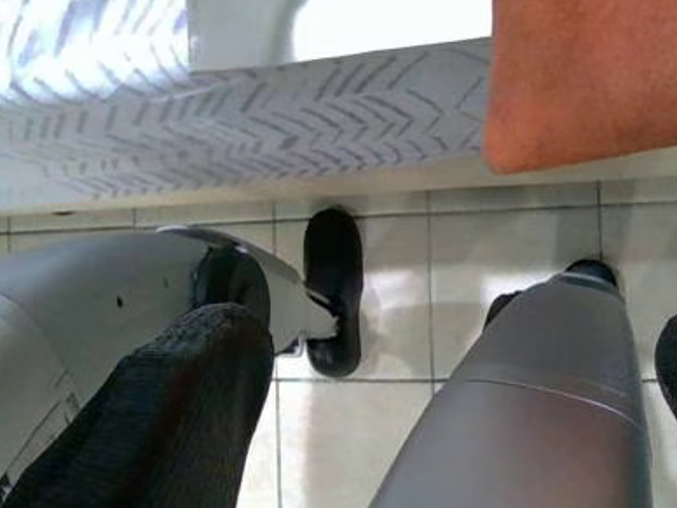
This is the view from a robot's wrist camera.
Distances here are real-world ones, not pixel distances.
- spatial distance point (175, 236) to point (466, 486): 31.6cm
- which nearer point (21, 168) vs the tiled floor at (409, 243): Point (21, 168)
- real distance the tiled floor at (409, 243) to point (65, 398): 51.9cm
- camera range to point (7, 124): 45.7cm
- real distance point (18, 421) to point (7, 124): 26.2cm
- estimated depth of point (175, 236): 44.6cm
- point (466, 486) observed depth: 16.5cm
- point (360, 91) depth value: 38.9cm
